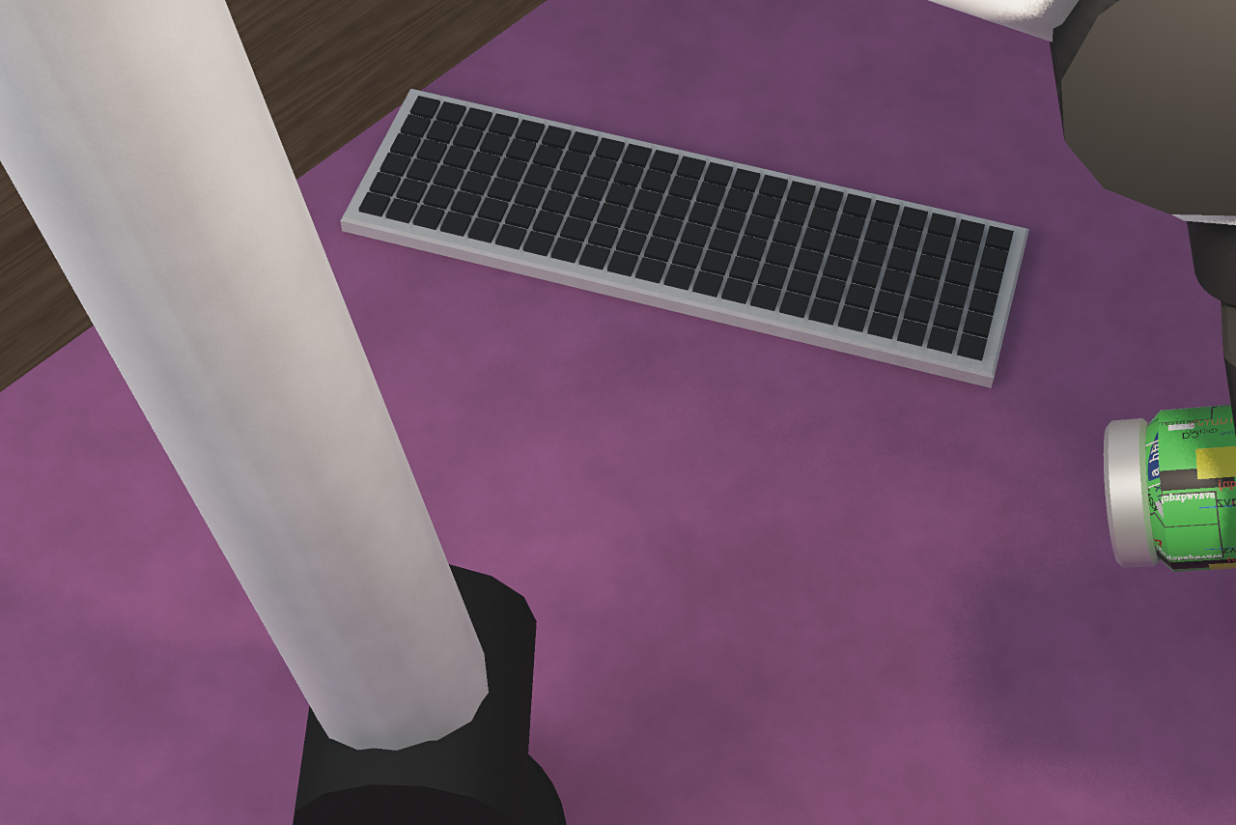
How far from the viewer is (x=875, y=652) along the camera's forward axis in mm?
1076

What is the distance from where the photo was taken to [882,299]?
47.59 inches

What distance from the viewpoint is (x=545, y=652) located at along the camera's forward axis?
107.3 centimetres

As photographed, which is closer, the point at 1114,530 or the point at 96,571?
the point at 1114,530

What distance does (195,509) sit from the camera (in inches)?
44.43

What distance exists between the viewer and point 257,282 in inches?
22.99

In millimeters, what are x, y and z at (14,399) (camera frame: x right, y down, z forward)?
(-373, -8, 1176)

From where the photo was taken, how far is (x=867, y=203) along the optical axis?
1.258 meters

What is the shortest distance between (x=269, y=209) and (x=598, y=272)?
0.654m

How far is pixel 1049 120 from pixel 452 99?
0.416 metres

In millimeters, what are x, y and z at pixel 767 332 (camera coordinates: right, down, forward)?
(95, -51, 1210)

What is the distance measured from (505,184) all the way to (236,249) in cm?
70.4

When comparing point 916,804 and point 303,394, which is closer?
point 303,394

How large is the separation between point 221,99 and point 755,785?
59.6 cm

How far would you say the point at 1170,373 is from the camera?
1.198 m

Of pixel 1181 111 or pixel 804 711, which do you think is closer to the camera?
pixel 1181 111

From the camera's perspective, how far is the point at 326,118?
2300mm

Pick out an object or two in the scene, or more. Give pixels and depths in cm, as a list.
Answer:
- jar (1172, 489): 68.2 cm
